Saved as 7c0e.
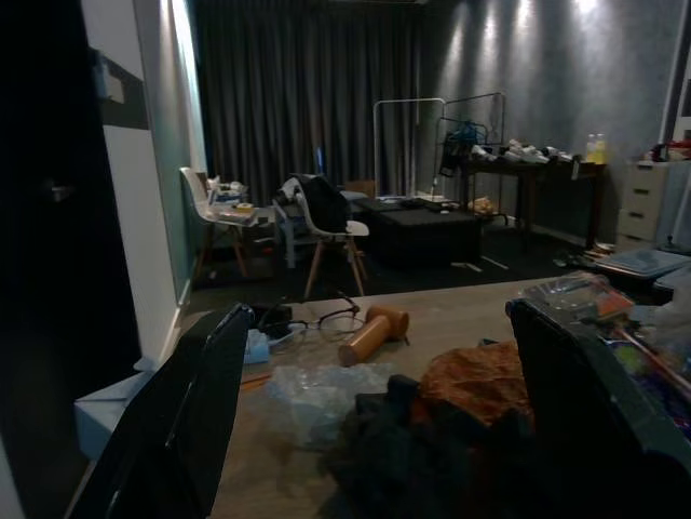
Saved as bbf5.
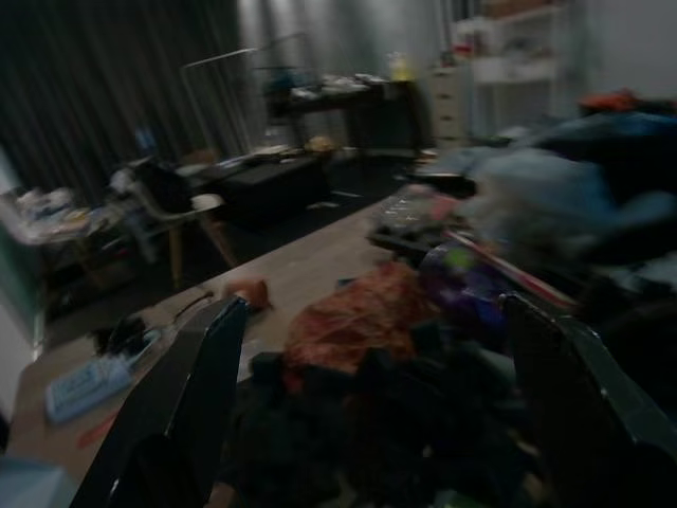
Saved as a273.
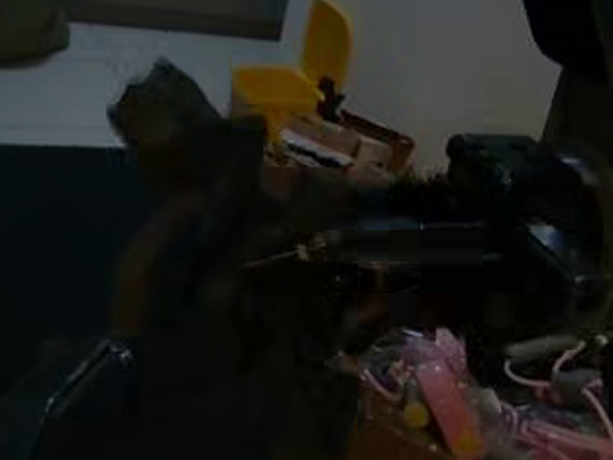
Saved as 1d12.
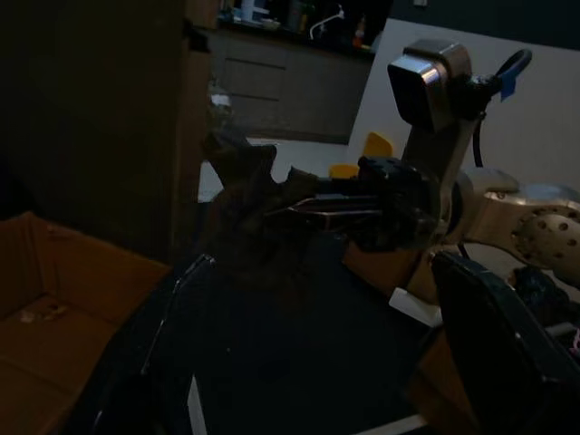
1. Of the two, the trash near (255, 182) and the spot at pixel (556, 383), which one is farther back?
trash near (255, 182)
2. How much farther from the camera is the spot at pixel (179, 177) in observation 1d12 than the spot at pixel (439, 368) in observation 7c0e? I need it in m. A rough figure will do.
0.42
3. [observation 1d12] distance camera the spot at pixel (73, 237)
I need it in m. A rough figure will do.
0.61
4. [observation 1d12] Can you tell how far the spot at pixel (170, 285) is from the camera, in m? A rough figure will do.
0.08
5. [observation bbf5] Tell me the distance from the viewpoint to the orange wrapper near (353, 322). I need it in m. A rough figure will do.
0.35
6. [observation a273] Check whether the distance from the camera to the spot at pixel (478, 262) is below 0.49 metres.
Yep.
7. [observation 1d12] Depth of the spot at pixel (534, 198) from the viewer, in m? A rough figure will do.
0.27
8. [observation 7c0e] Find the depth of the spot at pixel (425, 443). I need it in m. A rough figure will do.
0.30
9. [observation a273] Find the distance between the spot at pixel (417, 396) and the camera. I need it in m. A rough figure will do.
0.92
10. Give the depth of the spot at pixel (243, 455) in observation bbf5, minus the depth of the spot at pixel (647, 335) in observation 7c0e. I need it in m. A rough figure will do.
-0.13
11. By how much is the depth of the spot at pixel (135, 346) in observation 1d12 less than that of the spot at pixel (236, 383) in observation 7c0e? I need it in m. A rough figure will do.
0.03
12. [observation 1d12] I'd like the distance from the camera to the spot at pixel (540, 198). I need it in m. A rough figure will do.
0.27
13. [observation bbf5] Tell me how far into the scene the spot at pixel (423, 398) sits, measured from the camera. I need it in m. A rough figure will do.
0.26
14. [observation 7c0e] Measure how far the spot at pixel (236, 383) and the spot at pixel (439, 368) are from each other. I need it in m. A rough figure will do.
0.30
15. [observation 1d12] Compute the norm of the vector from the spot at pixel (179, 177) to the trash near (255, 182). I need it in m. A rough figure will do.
0.61
